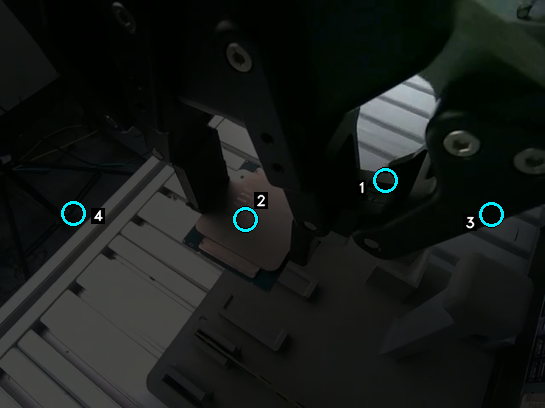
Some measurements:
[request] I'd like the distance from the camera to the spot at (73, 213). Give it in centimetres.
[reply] 126.6 cm
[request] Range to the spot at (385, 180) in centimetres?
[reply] 10.1 cm
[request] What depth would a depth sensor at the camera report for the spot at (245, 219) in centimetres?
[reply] 14.6 cm
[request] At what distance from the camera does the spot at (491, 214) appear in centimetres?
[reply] 7.3 cm
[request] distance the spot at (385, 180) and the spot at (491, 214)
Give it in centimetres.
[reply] 3.3 cm
